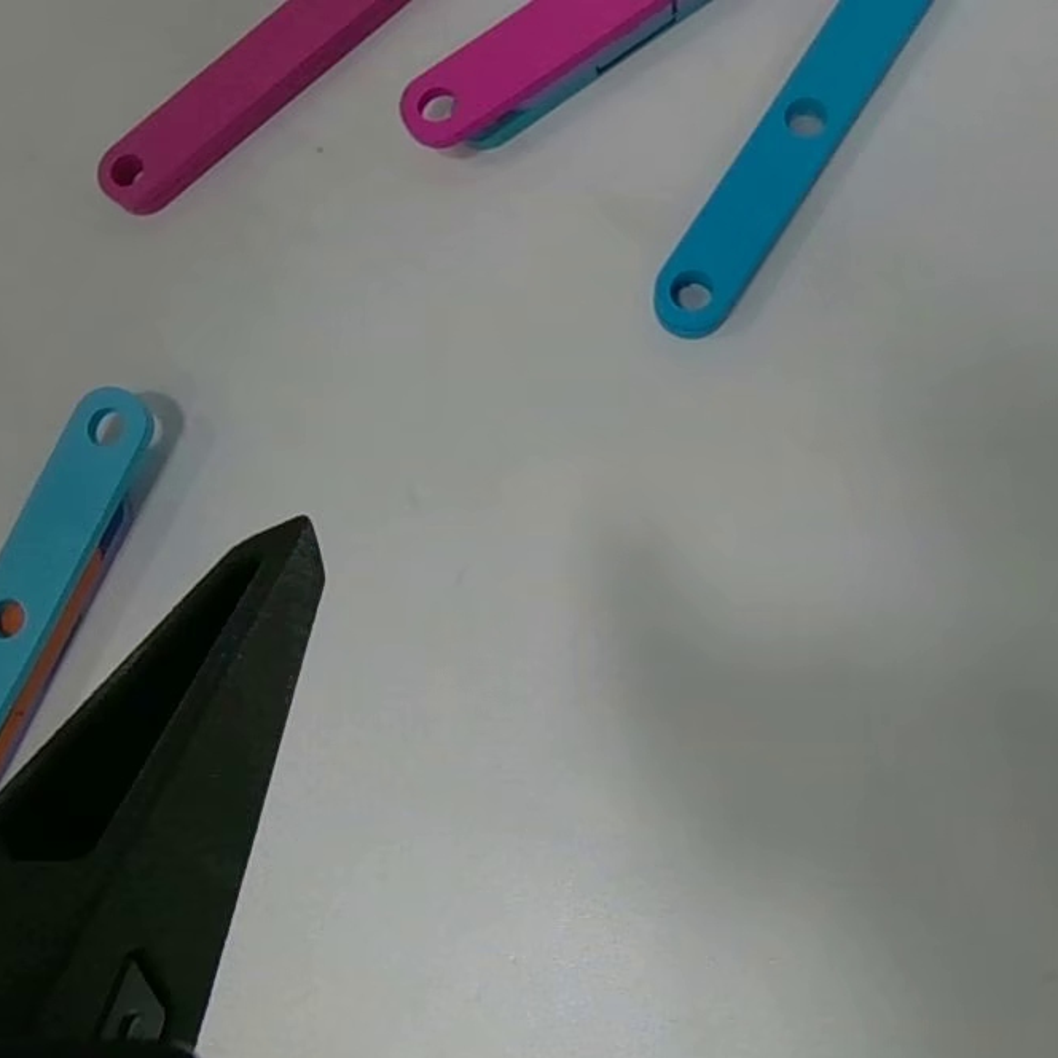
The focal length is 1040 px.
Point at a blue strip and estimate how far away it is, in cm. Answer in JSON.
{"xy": [845, 66], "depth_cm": 24.2}
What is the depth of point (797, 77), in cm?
24.3
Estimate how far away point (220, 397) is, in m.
0.255
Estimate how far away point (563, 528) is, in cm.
23.7
